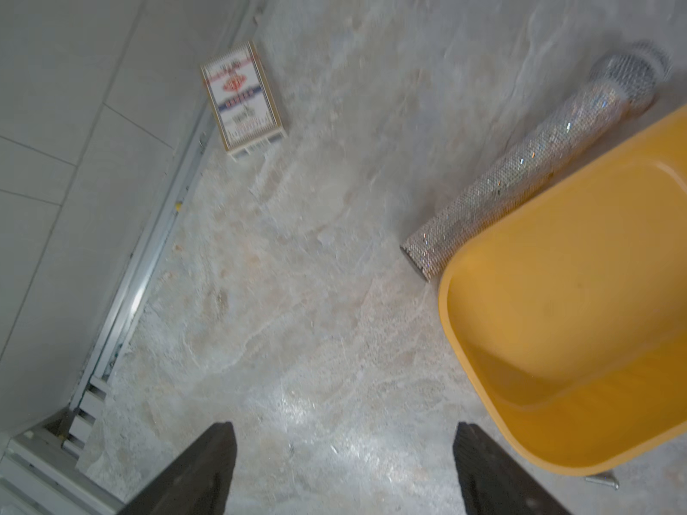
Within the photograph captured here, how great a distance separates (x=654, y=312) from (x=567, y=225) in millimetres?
94

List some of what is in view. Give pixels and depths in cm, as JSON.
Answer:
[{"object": "long glittery tube", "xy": [521, 170], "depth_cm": 22.9}, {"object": "yellow storage box", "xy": [606, 276], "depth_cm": 23.9}, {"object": "small red-and-white card box", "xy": [242, 100], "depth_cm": 27.8}]

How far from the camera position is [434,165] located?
269 millimetres

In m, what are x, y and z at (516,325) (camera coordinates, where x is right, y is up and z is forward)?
(0.151, -0.056, 0.247)

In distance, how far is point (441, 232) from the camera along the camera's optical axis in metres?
0.24

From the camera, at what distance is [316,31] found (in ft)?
0.96

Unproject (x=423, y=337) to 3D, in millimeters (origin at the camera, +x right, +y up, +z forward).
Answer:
(73, -69, 260)

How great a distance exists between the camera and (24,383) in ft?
0.96

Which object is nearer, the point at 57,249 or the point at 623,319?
the point at 623,319

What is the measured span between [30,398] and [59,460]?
69 millimetres

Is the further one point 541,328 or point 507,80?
point 507,80

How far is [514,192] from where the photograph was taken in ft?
0.76

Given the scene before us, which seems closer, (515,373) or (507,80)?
(515,373)

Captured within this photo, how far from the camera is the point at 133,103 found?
0.29m

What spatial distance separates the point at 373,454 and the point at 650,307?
0.26 m

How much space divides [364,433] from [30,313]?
335mm

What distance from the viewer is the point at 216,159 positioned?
298 millimetres

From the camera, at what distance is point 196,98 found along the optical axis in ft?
1.12
